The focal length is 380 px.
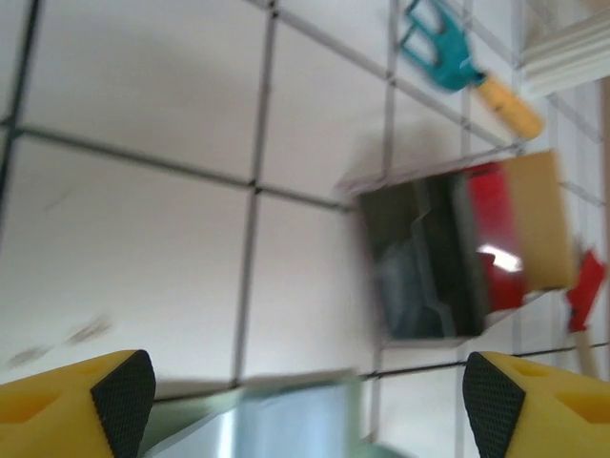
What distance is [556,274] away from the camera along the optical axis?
0.239m

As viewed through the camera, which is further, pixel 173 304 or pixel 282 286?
pixel 282 286

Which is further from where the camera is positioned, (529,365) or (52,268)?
(52,268)

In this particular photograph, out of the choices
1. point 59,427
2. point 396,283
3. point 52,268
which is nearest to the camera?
point 59,427

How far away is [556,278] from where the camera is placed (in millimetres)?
239

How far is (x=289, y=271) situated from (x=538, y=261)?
0.161 metres

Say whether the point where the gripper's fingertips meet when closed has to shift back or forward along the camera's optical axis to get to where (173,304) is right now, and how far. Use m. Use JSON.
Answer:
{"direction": "forward", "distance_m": 0.070}

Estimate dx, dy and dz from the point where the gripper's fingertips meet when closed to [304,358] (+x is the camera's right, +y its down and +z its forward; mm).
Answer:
(-1, 35, 111)

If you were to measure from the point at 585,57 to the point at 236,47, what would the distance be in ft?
1.179

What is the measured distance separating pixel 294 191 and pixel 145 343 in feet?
0.346

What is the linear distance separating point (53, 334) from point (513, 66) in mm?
456

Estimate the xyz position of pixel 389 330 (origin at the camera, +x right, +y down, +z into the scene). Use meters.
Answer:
(0.053, 0.061, 0.232)

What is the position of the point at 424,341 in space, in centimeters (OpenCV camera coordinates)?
(7.2, 6.5, 22.2)

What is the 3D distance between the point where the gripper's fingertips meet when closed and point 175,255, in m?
0.095

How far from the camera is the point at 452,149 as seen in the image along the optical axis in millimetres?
309

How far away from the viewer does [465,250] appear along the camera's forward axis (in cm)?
20.5

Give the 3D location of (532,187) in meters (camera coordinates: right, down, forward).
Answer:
(0.143, -0.027, 0.233)

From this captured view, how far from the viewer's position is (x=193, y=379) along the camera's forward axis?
16.7 cm

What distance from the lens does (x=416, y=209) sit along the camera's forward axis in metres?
0.209

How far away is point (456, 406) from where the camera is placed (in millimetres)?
291

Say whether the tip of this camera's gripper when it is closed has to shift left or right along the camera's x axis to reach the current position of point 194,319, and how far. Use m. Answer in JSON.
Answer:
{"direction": "left", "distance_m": 0.050}

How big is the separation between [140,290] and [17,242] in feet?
0.150

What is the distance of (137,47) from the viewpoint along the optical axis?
16.0 cm

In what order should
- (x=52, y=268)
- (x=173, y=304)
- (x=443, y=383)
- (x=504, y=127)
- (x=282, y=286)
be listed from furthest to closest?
(x=504, y=127), (x=443, y=383), (x=282, y=286), (x=173, y=304), (x=52, y=268)

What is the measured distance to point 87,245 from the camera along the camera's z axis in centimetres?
14.4

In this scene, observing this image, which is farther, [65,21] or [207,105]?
[207,105]

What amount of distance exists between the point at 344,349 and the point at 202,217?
4.54 inches
